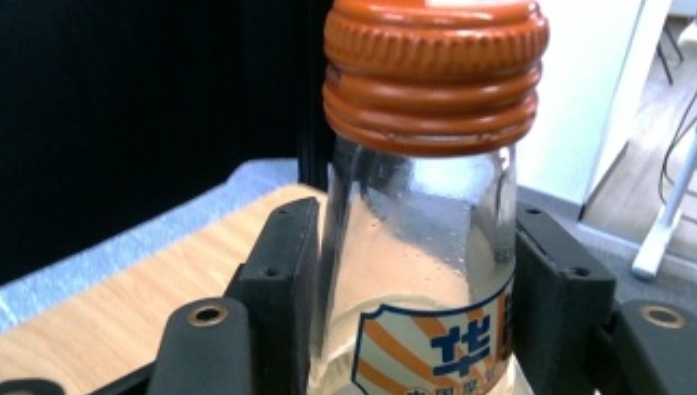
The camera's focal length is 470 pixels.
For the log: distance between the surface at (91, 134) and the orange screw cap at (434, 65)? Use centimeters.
130.1
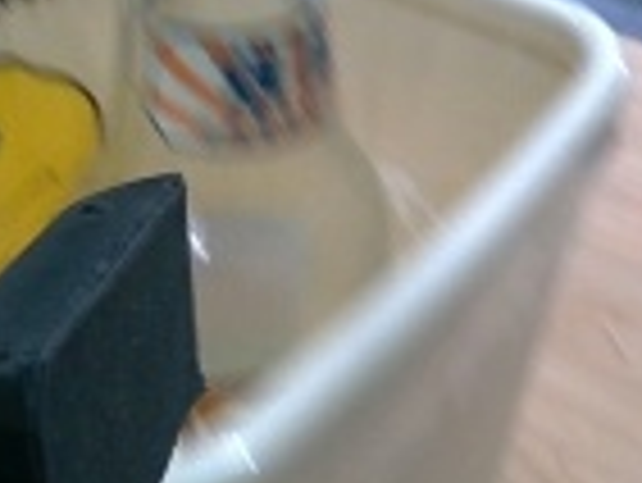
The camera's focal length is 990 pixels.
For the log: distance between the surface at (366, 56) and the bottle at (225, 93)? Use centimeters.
10.1
